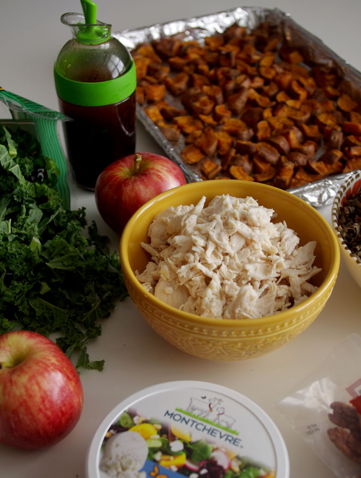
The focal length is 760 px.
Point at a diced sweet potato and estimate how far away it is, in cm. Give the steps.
Location: (188, 124)
Opposite edges: (173, 121), (202, 126)
Size in pixels = sqrt((202 - 173)**2 + (126 - 121)**2) = 29 px
Real size ~ 3.1 cm
Distance from the camera = focal length * real size / size in pixels = 760 * 3.1 / 29 = 81.2 cm
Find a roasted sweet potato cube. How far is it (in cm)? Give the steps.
Location: (207, 141)
Opposite edges: (207, 126), (207, 155)
Size in pixels = 155 - 126 = 29 px
Real size ~ 2.9 cm
Distance from the camera = focal length * real size / size in pixels = 760 * 2.9 / 29 = 76.0 cm
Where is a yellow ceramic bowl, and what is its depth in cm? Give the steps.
Location: (238, 329)
Opposite edges: (128, 288), (338, 262)
Size in pixels = sqrt((338 - 128)**2 + (288 - 262)**2) = 212 px
Real size ~ 14.9 cm
Distance from the camera = focal length * real size / size in pixels = 760 * 14.9 / 212 = 53.4 cm
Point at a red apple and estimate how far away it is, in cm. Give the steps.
Location: (133, 185)
Opposite edges: (98, 208), (171, 161)
Size in pixels = sqrt((171 - 98)**2 + (208 - 161)**2) = 87 px
Real size ~ 7.4 cm
Distance from the camera = focal length * real size / size in pixels = 760 * 7.4 / 87 = 64.6 cm
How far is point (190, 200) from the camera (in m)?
0.611
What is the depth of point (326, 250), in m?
0.560
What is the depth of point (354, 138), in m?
0.753
